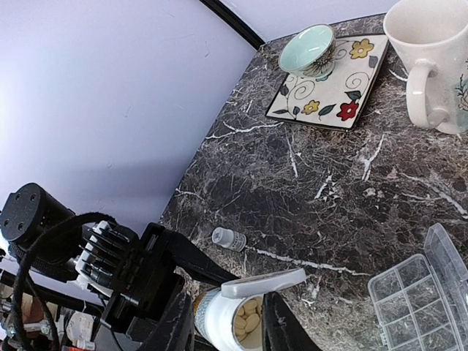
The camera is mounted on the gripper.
Suppose a leash fixed at the camera lets a toy go as far as the floral tile at column 330, row 102 at most. Could the toy get to the white pill bottle at column 216, row 307?
Yes
If the small white bottle at column 229, row 239 and the cream mug swapped places, which one would move leftward in the picture, the cream mug or the small white bottle at column 229, row 239?
The cream mug
Moving the floral tile at column 330, row 102 which way, right or left, would make it less off-centre in the picture?
Left
To measure how far the cream mug is from the gripper, holding the tape's zero end at the gripper, which way would the tape run as seen from the camera, left or right?
Right
Scanning the photo bottom row first and moving up, which gets encountered later, the cream mug or the floral tile at column 330, row 102?
The cream mug
Suppose a depth-based mist overlay is applied to the picture. Which of the small white bottle at column 229, row 239 or the cream mug would be hidden more by the mist?
The small white bottle
